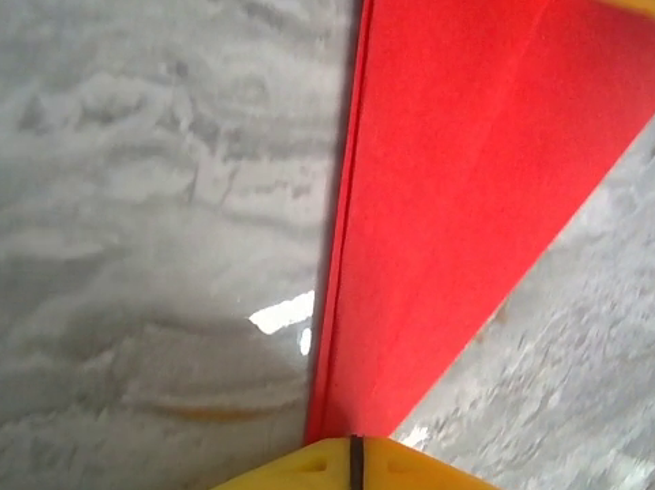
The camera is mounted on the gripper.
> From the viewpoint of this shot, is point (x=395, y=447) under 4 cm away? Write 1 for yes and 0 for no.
0
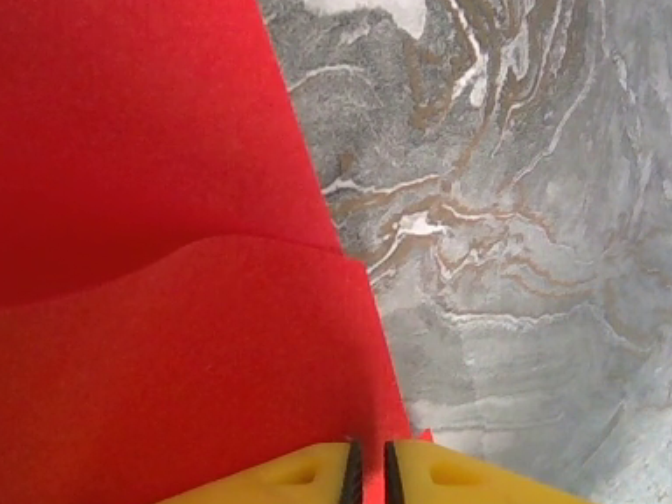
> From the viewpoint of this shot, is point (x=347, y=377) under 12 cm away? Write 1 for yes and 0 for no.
1
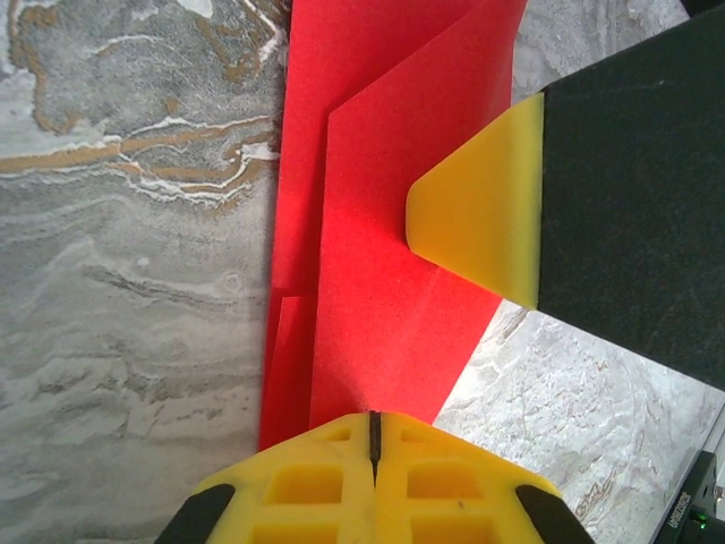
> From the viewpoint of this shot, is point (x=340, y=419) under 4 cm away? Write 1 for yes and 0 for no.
0
